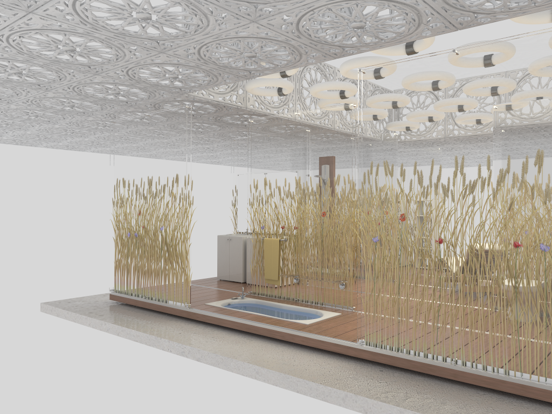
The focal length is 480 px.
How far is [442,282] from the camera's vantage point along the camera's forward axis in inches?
157

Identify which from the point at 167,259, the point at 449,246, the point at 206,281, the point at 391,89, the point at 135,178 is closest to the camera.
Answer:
the point at 449,246

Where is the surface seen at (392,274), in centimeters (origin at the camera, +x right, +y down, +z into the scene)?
(104, 60, 427)

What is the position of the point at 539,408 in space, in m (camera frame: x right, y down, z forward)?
(1.92, 1.47, 3.48)

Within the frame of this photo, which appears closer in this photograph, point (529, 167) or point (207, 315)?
point (529, 167)

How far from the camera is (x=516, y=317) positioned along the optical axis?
3616 mm

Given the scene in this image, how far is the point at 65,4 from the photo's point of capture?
3560 mm

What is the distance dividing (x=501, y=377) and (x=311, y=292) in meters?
2.96

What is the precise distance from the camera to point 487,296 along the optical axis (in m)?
3.75

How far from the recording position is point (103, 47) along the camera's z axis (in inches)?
177

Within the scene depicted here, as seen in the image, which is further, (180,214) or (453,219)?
(180,214)

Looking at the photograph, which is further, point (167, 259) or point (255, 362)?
point (167, 259)

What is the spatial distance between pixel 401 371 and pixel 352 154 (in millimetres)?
2737

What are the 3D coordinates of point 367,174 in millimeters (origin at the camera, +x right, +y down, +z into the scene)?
(848, -303, 4437)

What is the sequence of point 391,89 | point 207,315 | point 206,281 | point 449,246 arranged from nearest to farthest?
point 449,246 < point 391,89 < point 207,315 < point 206,281

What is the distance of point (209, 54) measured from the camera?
4681 mm

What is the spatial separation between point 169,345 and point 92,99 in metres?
3.62

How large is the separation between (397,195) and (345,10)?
1.95 meters

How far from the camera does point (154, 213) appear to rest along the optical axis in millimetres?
6537

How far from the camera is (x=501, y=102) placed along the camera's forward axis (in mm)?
3687

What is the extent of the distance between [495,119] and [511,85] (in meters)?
0.28

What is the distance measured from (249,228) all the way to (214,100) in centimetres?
193

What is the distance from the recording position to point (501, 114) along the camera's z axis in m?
3.69
